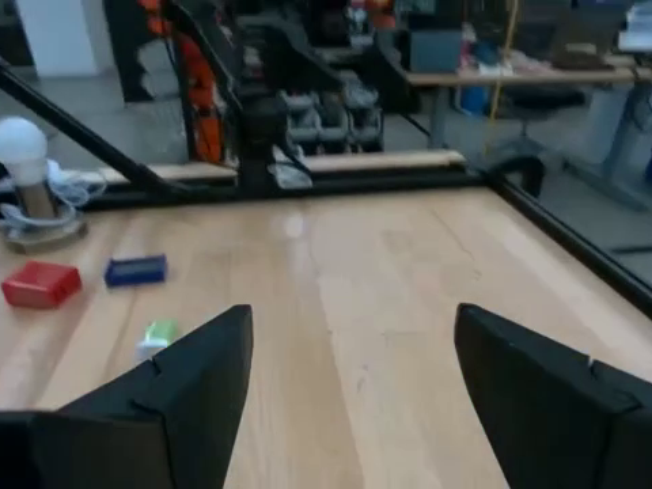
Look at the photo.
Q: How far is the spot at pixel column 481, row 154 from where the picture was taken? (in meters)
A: 3.258 m, roughly.
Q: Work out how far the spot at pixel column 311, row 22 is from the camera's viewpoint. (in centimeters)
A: Depth: 41.3 cm.
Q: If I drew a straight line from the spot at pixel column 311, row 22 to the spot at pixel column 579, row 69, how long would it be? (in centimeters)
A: roughly 252.1 cm
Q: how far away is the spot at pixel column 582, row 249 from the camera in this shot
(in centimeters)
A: It's about 50.6 cm away.
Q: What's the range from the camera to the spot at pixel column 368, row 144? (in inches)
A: It's about 92.5 in away.
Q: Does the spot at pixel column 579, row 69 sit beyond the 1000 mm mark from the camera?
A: Yes
